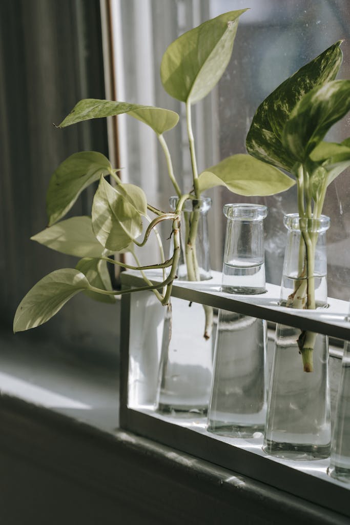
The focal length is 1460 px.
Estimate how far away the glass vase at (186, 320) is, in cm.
102.6
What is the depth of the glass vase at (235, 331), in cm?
99.0
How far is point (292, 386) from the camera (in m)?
0.956
